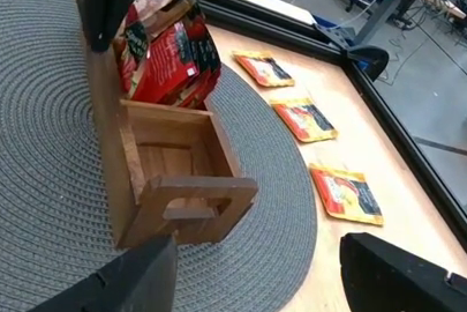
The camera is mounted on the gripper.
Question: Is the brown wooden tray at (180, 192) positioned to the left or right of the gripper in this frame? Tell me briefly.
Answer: I'd say left.

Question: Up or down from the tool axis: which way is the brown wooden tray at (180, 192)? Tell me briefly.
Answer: Go down.

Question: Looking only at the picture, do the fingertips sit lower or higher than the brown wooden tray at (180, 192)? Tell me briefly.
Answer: In the picture, the fingertips appear lower than the brown wooden tray at (180, 192).

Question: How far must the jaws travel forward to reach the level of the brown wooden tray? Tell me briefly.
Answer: Roughly 9.2 centimeters ahead of the tips.

